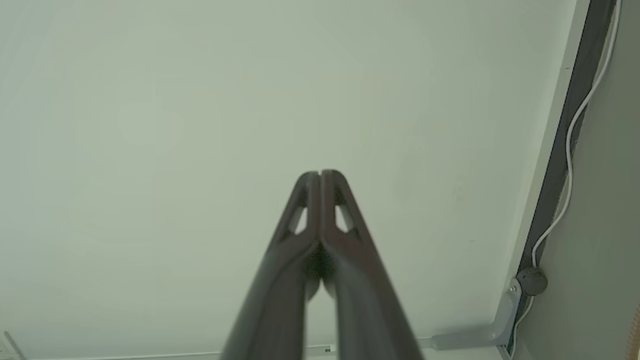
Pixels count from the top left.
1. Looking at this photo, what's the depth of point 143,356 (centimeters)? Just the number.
93.3
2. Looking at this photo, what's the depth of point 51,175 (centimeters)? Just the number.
66.8
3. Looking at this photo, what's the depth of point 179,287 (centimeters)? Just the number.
82.9
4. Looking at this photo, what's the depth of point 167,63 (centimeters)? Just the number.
58.4
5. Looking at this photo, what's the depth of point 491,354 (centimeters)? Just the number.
91.1
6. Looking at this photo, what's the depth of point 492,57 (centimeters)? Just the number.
62.1
